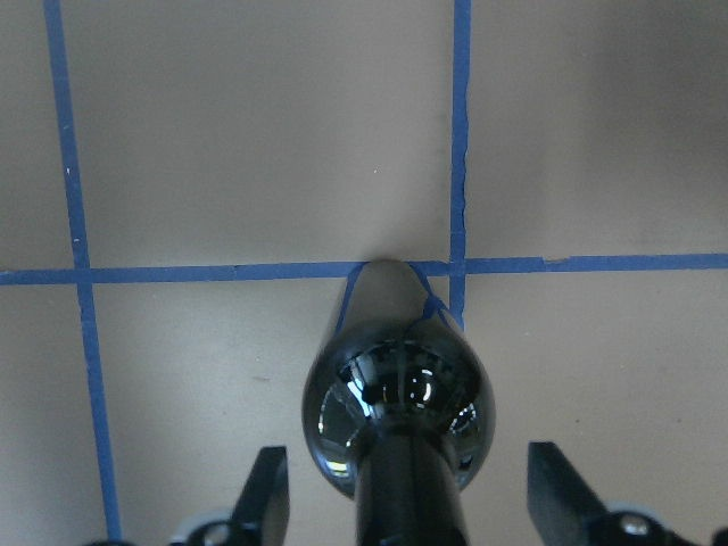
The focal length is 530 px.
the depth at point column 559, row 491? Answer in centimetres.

12.6

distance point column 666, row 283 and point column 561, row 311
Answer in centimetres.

6.9

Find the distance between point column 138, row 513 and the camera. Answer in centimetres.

37.2

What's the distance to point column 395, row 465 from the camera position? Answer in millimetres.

144

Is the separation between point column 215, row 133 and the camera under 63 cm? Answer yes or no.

yes

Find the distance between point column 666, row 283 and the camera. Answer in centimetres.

34.0

